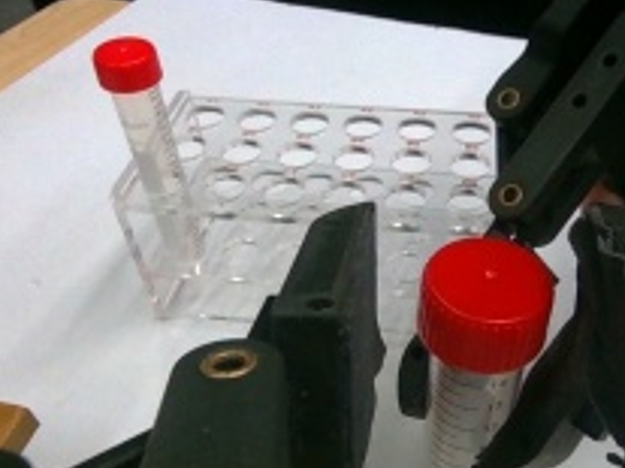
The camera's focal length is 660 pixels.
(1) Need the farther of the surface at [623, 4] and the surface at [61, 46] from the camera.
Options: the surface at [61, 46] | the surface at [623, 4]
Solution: the surface at [61, 46]
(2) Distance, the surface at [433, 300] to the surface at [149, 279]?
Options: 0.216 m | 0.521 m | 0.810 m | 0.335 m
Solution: 0.216 m
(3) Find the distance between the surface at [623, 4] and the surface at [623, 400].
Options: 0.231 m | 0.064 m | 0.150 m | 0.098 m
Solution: 0.098 m
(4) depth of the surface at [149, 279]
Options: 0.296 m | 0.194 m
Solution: 0.296 m
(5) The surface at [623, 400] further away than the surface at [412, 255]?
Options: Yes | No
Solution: No
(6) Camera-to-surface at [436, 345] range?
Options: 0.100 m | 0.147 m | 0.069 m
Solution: 0.100 m
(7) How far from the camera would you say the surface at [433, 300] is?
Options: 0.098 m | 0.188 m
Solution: 0.098 m
